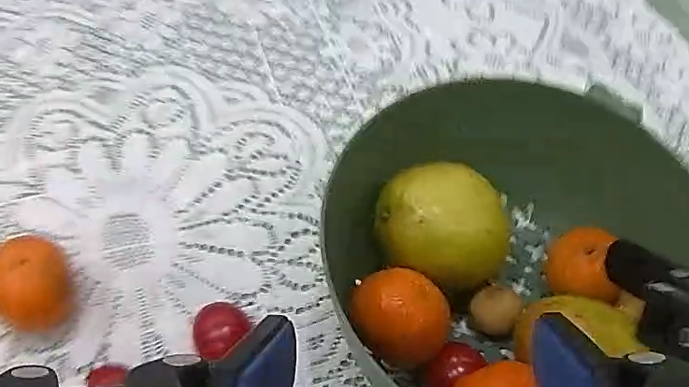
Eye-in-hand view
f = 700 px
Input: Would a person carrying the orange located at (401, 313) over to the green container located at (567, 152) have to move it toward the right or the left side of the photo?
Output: right
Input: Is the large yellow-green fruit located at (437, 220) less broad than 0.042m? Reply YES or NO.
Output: NO
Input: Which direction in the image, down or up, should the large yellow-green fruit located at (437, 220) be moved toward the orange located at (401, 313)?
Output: down
